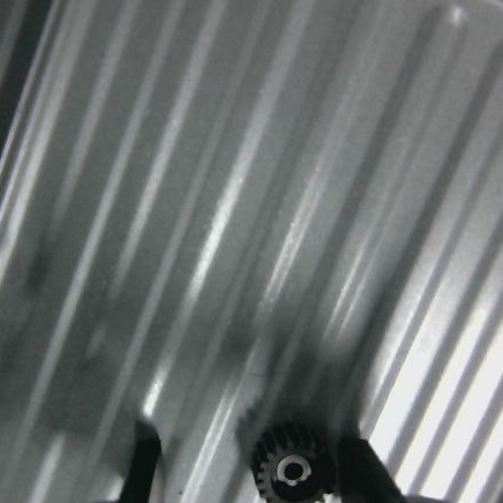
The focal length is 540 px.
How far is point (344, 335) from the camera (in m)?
0.15
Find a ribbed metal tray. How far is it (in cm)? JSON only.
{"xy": [214, 219], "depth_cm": 14.4}
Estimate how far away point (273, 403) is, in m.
0.15
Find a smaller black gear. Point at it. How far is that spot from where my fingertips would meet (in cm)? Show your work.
Where the fingertips would meet: at (251, 470), depth ≈ 16.0 cm
Smaller black gear: at (291, 464), depth ≈ 14.5 cm
Ahead = object depth - fingertip depth = 14.5 - 16.0 = -1.5 cm
Right of the fingertips ≈ 1.0 cm
Down from the fingertips ≈ -0.7 cm
Total distance = √(ahead² + right² + down²) = √((-1.5)² + 1.0² + (-0.7)²) = 1.9 cm
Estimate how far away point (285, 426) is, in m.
0.15
